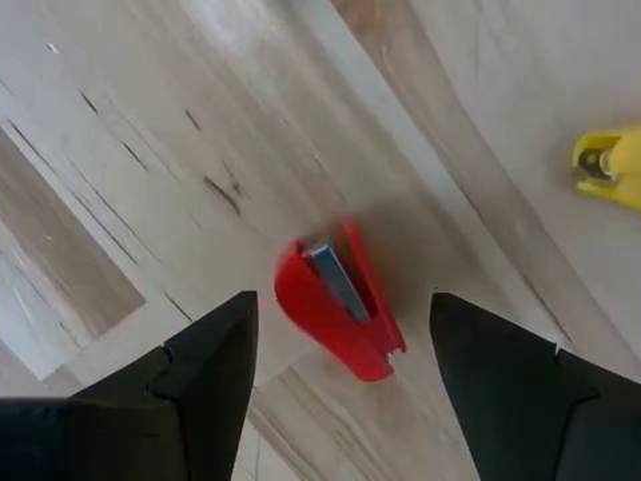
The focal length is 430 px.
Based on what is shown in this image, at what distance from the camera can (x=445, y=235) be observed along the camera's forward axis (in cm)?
12.0

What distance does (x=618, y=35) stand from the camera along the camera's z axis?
0.110 meters

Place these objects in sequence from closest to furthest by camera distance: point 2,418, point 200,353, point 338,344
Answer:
point 2,418, point 200,353, point 338,344

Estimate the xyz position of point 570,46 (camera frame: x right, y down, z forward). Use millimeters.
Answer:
(64, -49, 110)

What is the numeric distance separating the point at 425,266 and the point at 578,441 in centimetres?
6.5

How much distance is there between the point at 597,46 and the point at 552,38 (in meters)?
0.012

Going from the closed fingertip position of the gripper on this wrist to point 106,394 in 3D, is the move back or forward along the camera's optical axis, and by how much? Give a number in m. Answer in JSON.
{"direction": "back", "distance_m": 0.052}

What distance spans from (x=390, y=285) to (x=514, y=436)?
5.4 centimetres

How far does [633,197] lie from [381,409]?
0.283 ft

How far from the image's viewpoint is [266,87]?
0.114 m

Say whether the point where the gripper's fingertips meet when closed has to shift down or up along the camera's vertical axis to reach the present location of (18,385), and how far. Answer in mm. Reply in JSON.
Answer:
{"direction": "down", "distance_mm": 25}

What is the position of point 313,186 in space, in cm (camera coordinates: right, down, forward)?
(-0.2, -1.5, 11.8)

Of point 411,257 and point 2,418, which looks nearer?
point 2,418

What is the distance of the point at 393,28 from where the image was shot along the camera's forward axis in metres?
0.111

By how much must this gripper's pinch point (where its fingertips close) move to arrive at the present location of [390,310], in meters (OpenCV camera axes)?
(0.012, 0.000, 0.014)

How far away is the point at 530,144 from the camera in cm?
11.5

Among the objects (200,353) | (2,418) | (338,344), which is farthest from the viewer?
(338,344)

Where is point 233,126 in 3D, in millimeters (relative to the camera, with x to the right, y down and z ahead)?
(-23, -31, 116)

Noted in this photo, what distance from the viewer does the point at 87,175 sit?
119 mm

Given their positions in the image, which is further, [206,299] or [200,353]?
[206,299]

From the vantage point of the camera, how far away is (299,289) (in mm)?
108

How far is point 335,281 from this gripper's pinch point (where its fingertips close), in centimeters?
1.1

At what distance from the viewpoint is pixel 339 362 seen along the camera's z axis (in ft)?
0.416

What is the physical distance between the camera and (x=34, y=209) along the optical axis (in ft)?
0.396
